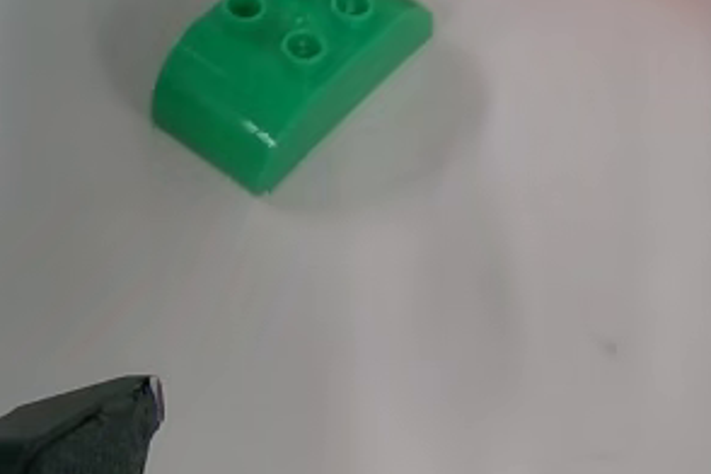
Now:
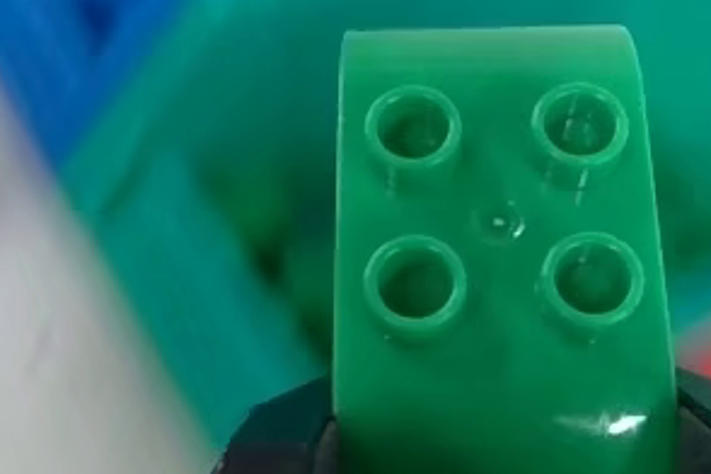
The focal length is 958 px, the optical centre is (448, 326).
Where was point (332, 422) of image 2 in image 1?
on the gripper
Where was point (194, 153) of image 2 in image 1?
out of view
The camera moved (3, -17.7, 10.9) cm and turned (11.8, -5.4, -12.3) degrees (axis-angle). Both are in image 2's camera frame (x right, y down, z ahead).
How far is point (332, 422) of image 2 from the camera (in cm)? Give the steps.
Match in image 1: it moves with the camera, so can't triangulate
Depth by eye ~ 8.5 cm
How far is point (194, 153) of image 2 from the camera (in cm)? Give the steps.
Match in image 1: out of view, so can't triangulate
Depth by eye ~ 20.1 cm
